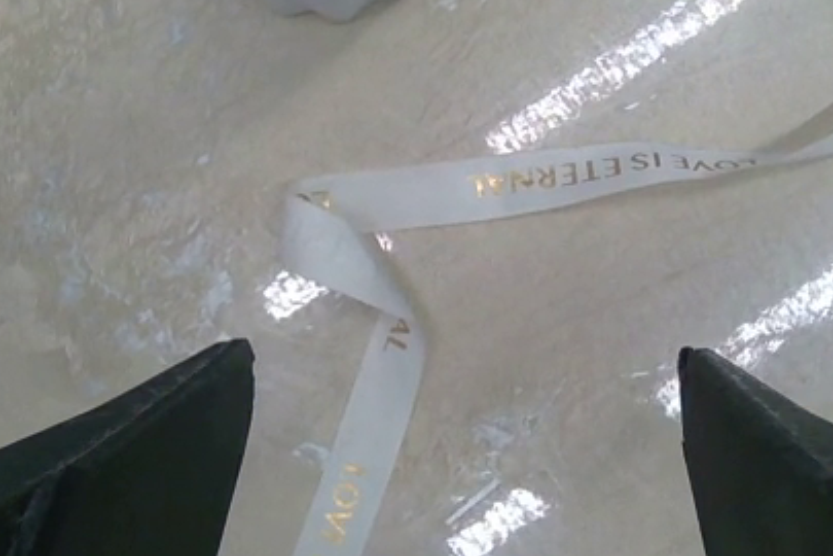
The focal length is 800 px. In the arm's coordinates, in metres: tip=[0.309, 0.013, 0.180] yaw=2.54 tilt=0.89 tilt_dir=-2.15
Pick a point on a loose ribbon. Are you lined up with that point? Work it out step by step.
Loose ribbon: pixel (515, 174)
Where the gripper would land if lowered vertically: (491, 315)
Gap right in the image ≈ 0.009 m
Gap up in the image ≈ 0.056 m
Image right, in the arm's axes = (cos(yaw), sin(yaw)) = (cos(2.54), sin(2.54)) = (-0.824, 0.566)
Image up, in the arm's axes = (-sin(yaw), cos(yaw)) = (-0.566, -0.824)
Move = gap right × image right + gap up × image up = 0.009 × (-0.824, 0.566) + 0.056 × (-0.566, -0.824) = (-0.039, -0.041) m
Goal = tip + move = (0.309, 0.013) + (-0.039, -0.041) = (0.270, -0.028) m
Distance to move = √((-0.039)² + (-0.041)²) = 0.057 m
Lined up (within 0.02 m)? 0.057 ≥ 0.02, so no
